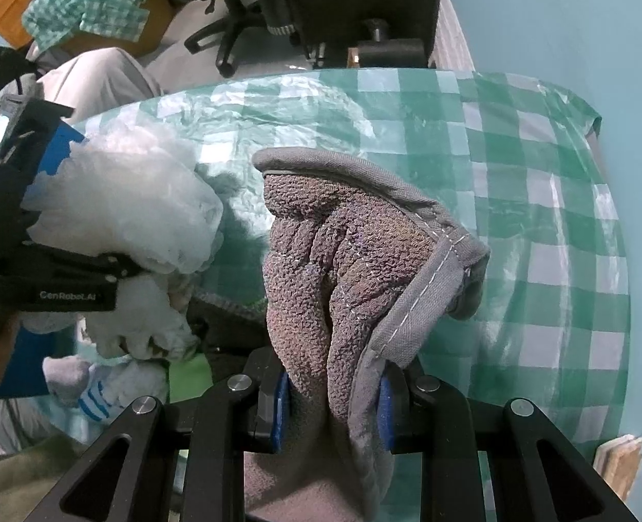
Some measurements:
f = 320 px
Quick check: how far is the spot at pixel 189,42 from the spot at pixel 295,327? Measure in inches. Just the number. 64.2
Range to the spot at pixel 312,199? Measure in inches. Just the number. 3.6
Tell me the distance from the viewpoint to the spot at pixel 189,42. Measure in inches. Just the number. 45.7
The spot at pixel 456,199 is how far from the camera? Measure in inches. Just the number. 8.1
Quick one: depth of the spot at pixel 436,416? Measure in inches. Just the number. 2.6
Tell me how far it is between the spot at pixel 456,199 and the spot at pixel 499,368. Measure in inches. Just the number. 4.8
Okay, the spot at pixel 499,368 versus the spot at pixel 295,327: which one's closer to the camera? spot at pixel 295,327
